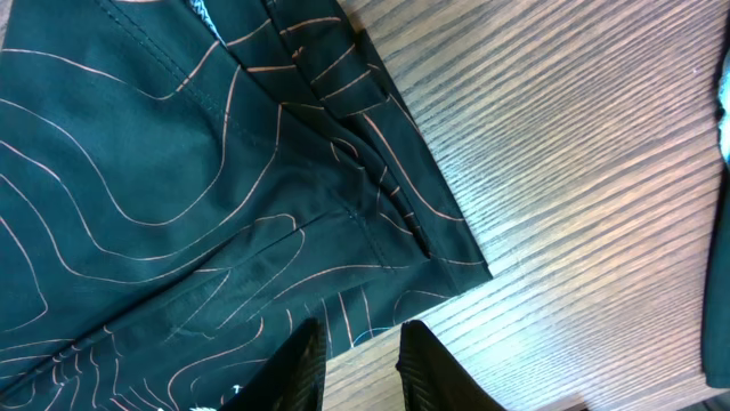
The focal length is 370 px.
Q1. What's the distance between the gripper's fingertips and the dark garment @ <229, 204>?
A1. 86 mm.

